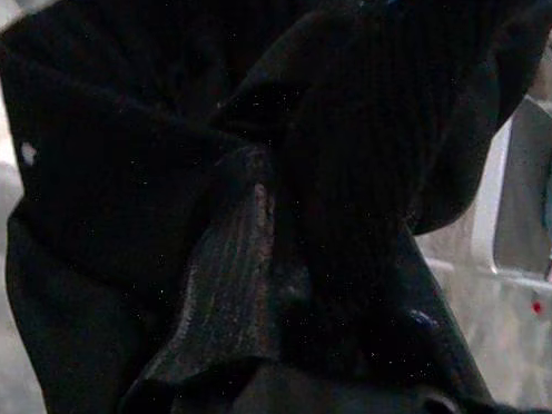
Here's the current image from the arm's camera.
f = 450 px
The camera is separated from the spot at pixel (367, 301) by 6 cm.
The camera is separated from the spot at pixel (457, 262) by 96 cm.
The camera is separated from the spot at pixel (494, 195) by 88 cm.
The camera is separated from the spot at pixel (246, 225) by 6 cm.
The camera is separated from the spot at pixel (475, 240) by 90 cm.
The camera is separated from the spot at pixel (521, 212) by 98 cm.
